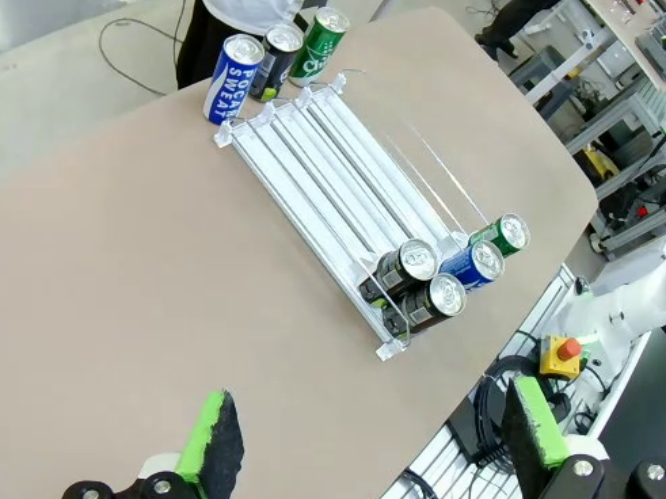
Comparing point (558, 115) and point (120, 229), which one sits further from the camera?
point (558, 115)

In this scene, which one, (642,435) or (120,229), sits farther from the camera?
(642,435)

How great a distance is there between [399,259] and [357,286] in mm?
111

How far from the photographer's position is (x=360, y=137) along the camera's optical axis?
2.473 ft

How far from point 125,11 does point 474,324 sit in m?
1.86

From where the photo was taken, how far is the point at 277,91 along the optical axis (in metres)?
0.70

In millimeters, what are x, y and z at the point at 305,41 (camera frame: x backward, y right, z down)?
(-675, -40, -304)

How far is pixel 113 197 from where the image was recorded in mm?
563

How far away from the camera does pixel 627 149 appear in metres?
2.38

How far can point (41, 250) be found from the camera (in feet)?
1.65

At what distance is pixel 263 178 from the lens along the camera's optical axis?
65.1cm

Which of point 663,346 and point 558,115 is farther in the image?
point 558,115

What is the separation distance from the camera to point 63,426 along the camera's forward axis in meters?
0.45

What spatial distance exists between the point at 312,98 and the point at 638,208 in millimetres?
2363

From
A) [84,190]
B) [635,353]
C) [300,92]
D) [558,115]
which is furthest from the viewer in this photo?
[558,115]

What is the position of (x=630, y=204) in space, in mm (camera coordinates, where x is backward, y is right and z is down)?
(-2353, 1630, -256)

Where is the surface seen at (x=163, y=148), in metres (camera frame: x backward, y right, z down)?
(-0.616, -0.224, -0.134)

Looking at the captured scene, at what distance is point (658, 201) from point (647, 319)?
1.96m

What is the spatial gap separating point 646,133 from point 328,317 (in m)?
2.53

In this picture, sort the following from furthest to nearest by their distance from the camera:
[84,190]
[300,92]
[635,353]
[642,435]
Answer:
[635,353] > [642,435] > [300,92] > [84,190]

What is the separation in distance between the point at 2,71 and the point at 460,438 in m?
1.86

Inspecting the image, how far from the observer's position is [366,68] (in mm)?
835

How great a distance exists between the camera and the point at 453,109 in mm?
895
